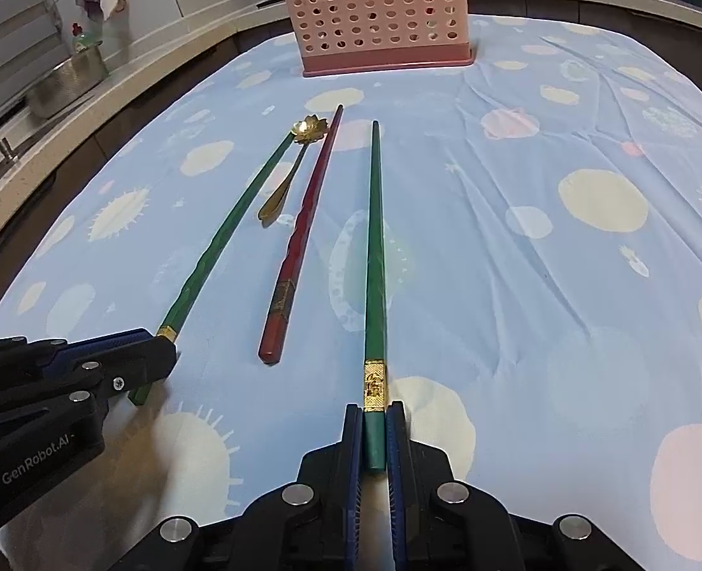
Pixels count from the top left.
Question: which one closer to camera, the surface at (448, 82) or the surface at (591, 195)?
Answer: The surface at (591, 195).

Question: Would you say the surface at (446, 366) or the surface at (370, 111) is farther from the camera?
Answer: The surface at (370, 111).

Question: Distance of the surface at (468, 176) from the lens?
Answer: Roughly 20.9 centimetres.

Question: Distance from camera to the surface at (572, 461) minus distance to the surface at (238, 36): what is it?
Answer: Roughly -72.5 centimetres.

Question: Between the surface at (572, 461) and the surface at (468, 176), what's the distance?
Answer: Roughly 15.9 centimetres.

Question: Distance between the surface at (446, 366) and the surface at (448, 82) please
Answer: Roughly 27.9 centimetres.

